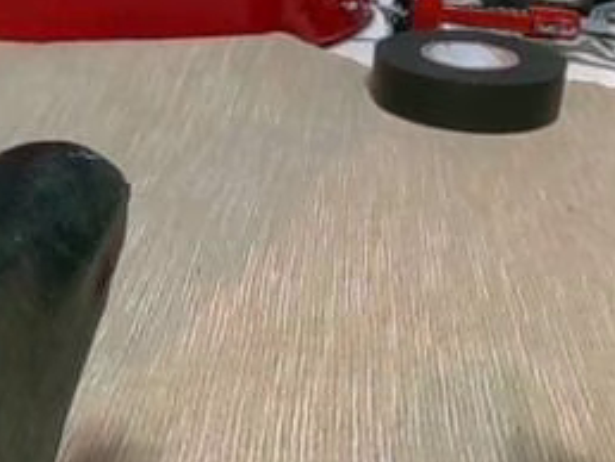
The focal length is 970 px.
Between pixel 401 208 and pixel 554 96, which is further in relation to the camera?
pixel 554 96

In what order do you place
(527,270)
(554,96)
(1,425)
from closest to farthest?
(1,425) → (527,270) → (554,96)

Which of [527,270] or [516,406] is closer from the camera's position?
[516,406]

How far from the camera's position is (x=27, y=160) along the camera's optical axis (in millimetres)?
90

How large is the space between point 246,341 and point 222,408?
21 mm

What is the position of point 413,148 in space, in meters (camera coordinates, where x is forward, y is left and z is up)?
(0.292, -0.033, 0.026)

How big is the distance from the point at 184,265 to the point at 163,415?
52 mm

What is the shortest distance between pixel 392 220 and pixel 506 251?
30 mm

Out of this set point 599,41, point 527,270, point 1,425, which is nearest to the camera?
point 1,425

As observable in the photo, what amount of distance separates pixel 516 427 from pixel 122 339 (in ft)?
0.257

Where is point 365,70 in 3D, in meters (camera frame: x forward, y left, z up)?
(0.357, -0.022, 0.061)

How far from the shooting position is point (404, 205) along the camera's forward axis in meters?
0.255

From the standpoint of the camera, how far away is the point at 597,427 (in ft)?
0.578

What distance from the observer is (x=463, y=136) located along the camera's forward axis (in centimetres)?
30.3

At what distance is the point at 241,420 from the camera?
0.175 metres

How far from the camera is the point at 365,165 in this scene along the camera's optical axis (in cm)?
27.8

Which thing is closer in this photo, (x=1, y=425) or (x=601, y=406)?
(x=1, y=425)

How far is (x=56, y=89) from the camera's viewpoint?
0.325 m

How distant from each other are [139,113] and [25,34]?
98 millimetres

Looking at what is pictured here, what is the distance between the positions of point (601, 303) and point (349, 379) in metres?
0.065

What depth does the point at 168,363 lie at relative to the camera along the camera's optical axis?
189mm

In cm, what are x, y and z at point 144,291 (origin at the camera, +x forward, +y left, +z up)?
(21.2, 3.5, -1.3)

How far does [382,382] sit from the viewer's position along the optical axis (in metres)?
0.186
